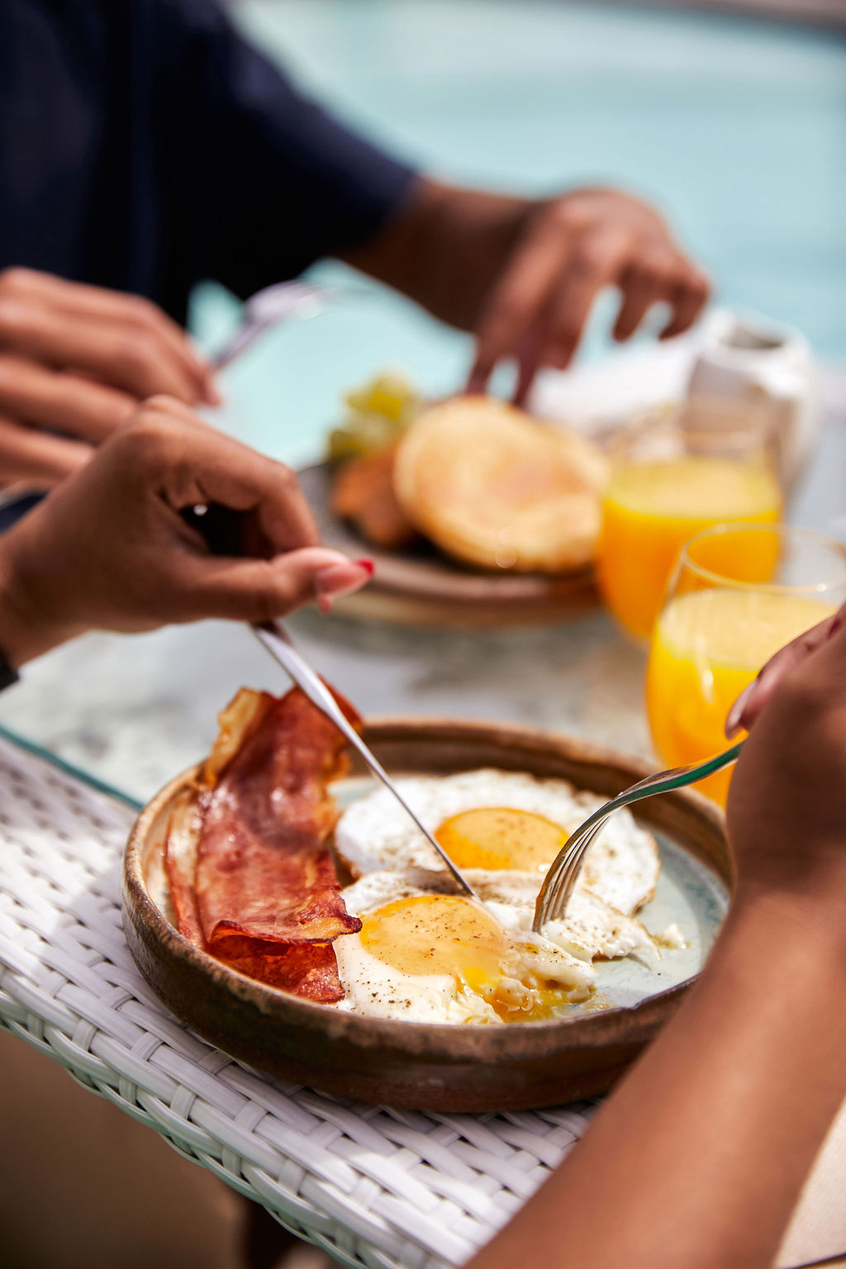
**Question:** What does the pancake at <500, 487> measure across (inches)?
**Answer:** 4.4 inches.

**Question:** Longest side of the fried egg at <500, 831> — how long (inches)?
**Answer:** 4.4 inches.

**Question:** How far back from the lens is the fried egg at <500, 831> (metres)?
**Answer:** 0.632 metres.

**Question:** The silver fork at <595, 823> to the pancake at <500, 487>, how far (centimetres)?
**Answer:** 39.5 centimetres.

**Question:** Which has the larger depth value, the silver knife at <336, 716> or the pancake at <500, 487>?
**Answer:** The pancake.

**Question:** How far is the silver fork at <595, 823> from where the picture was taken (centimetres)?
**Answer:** 57.1 centimetres.

